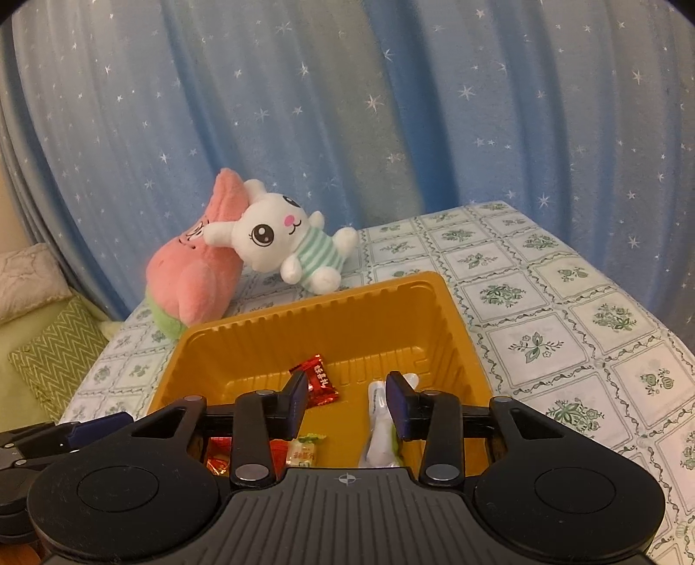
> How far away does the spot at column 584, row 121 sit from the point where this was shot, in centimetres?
44.2 cm.
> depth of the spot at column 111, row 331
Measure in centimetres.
100.2 cm.
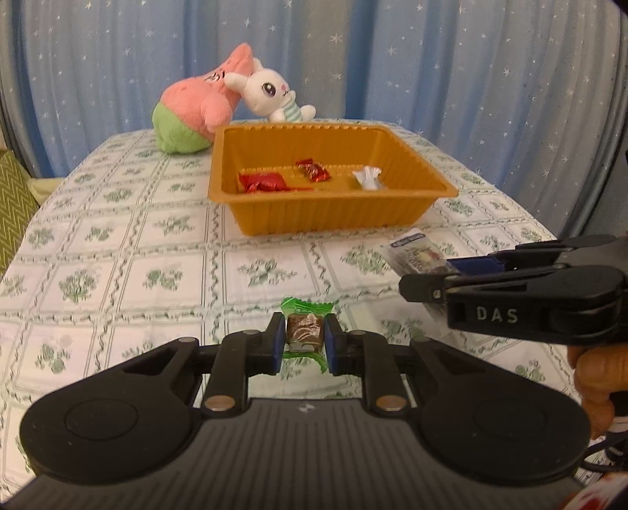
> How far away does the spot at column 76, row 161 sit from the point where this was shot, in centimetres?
87.5 cm.
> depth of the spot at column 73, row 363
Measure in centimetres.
16.8 cm.
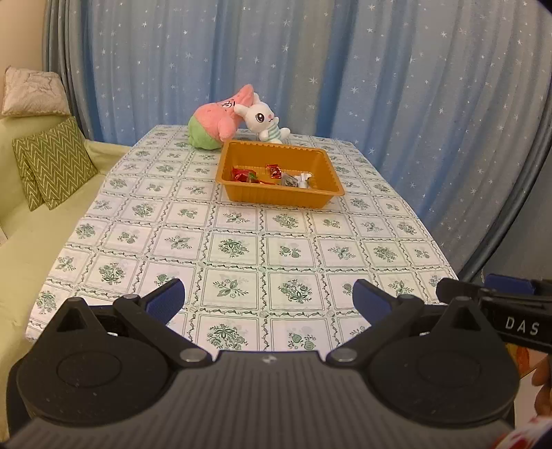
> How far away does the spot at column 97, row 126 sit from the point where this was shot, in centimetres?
120.9 cm.
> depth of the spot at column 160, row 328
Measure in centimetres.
7.0 cm.
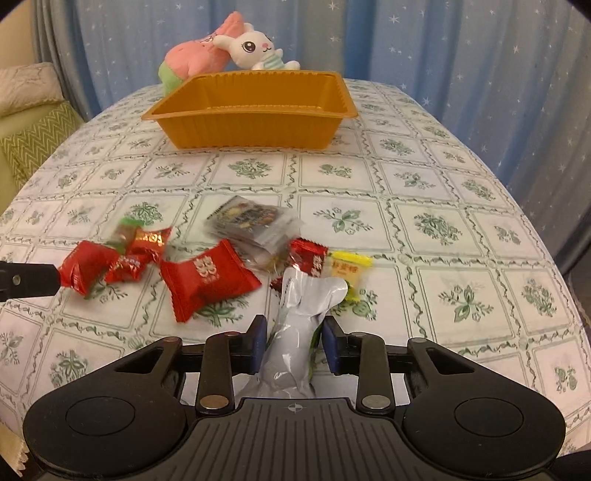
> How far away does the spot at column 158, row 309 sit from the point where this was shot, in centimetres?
18.6 cm.
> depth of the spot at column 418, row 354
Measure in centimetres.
7.6 cm.
